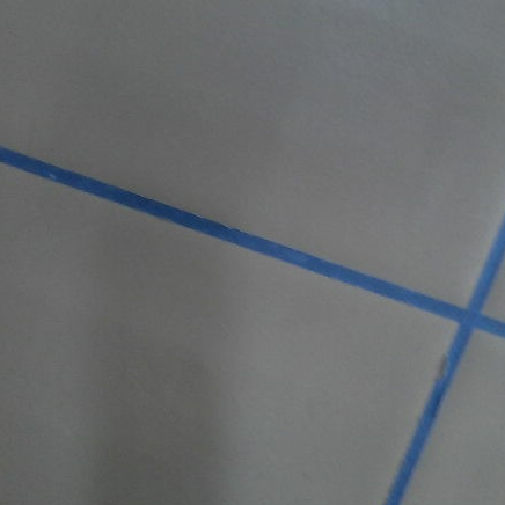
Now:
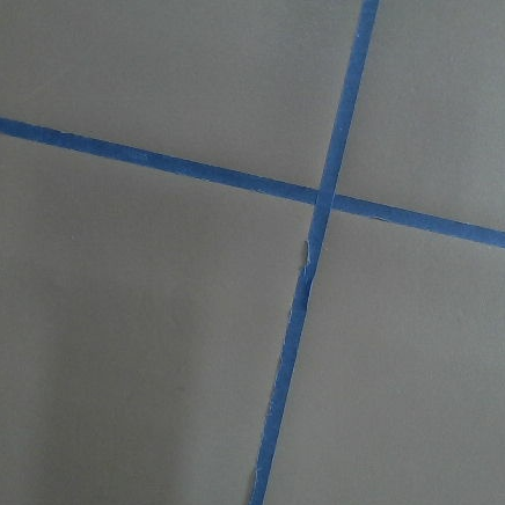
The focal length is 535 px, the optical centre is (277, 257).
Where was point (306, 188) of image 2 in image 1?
[453, 306]
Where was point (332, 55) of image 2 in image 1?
[498, 181]
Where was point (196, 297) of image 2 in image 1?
[334, 394]
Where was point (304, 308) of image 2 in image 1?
[433, 417]
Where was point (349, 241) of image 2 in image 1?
[486, 360]
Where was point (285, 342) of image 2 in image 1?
[411, 445]
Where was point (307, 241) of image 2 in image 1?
[446, 355]
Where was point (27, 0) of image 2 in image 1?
[208, 94]
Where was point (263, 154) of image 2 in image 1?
[416, 269]
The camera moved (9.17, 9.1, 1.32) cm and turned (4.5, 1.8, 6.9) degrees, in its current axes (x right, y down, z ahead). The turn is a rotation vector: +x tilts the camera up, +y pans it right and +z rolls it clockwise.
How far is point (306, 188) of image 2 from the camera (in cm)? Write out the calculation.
Match in image 1: (453, 306)
Lens distortion: small
With the camera's turn undone = (453, 306) rotated by (-4.5, -1.8, -6.9) degrees = (443, 327)
Disparity in y = 327 − 188 = 139 px
Pixels from centre = 327 − 257 = 70 px
Depth = (focal length × move down − pixels from centre × move ahead) / disparity = (535 × 9.1 − 70 × 1.32) / 139 = (4868.5 − 92.4) / 139 = 4776.1 / 139 = 34.4 cm
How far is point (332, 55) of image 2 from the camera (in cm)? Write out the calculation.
Match in image 1: (498, 181)
Lens distortion: small
With the camera's turn undone = (498, 181) rotated by (-4.5, -1.8, -6.9) degrees = (469, 200)
Disparity in y = 200 − 55 = 145 px
Pixels from centre = 200 − 257 = -57 px
Depth = (focal length × move down − pixels from centre × move ahead) / disparity = (535 × 9.1 − (-57) × 1.32) / 145 = (4868.5 − (-75.24)) / 145 = 4943.74 / 145 = 34.1 cm
